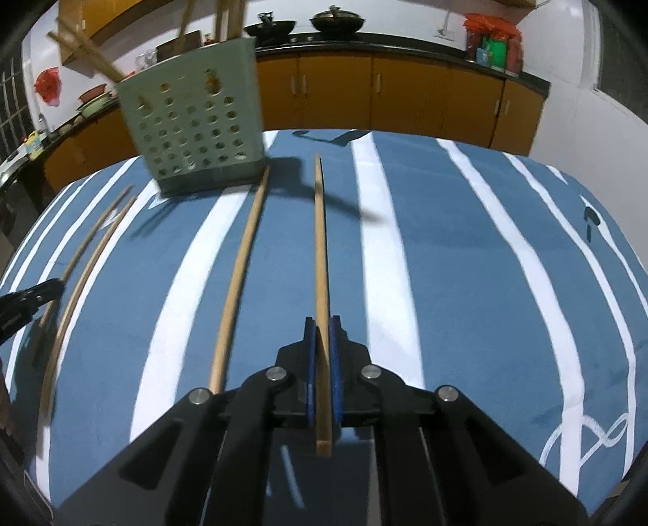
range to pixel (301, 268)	16.3 centimeters
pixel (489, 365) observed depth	11.3 centimeters
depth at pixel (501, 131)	111.8 centimeters
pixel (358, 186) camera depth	22.6 centimeters
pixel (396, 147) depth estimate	28.9 centimeters
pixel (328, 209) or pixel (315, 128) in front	Pixel (328, 209)
